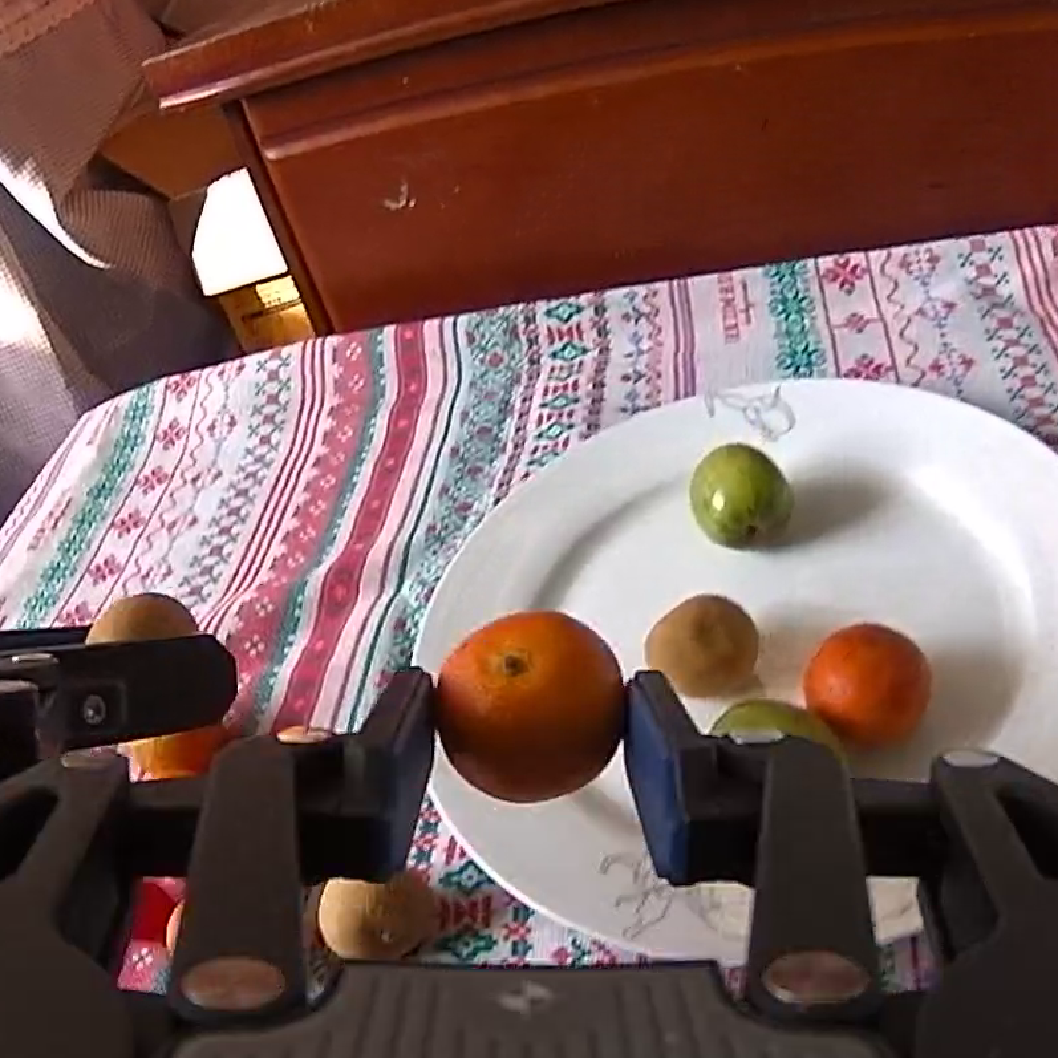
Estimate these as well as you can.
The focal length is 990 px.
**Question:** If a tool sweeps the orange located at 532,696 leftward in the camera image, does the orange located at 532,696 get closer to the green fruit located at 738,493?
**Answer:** no

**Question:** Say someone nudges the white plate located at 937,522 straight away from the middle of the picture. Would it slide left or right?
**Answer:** right

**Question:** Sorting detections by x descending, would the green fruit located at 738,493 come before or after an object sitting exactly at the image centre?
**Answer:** before

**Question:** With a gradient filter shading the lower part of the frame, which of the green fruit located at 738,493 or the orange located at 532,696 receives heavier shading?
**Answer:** the orange

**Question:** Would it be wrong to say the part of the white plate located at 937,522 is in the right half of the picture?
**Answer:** no

